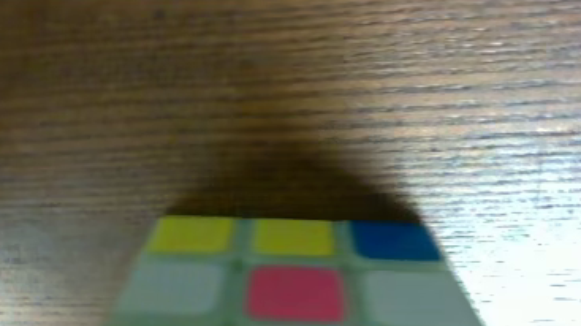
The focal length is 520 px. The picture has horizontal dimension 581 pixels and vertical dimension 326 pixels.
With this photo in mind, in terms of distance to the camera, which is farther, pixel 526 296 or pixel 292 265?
pixel 526 296

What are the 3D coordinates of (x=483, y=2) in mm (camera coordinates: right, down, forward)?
(33, -28, 95)

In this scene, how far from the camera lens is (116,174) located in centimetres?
10.4

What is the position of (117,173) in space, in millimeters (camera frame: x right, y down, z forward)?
(-36, 2, 103)

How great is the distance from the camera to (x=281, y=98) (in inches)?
3.91

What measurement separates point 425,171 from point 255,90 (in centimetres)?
3.7

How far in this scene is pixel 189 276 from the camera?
0.09 m

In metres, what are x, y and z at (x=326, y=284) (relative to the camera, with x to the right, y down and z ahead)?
(0.006, 0.021, 0.088)

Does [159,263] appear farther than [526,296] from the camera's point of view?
No

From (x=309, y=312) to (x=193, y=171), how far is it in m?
0.04

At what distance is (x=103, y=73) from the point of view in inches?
3.82

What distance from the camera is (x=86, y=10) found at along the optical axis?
0.306 feet

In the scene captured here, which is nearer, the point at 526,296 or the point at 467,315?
the point at 467,315

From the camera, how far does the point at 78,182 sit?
104mm

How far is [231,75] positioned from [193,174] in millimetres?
22

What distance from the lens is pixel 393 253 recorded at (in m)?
0.10

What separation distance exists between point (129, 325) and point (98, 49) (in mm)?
52

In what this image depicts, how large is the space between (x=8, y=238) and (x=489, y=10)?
0.352 ft

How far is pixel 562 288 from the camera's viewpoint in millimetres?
113

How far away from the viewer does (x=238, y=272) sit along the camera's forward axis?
0.09 metres

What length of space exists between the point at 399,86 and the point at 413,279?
1.39 inches
